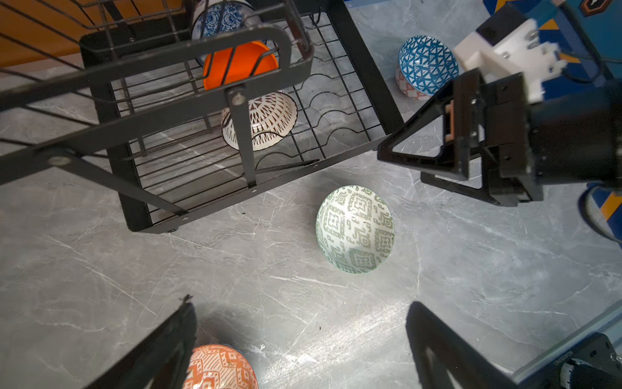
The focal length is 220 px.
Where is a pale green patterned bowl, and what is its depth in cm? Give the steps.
Position in the image: (355, 220)
Edges: (316, 229), (393, 229)
Span in pixels = 393 - 316 = 77 px
True span ≈ 11.6 cm
Distance = focal length * true span / span in pixels = 220 * 11.6 / 77 = 33.1 cm
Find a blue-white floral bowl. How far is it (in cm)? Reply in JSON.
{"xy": [426, 60], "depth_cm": 43.2}
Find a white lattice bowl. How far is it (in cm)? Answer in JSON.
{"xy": [273, 110], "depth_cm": 34.4}
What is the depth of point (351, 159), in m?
0.40
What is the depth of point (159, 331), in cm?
7.3
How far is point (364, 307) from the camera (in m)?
0.35
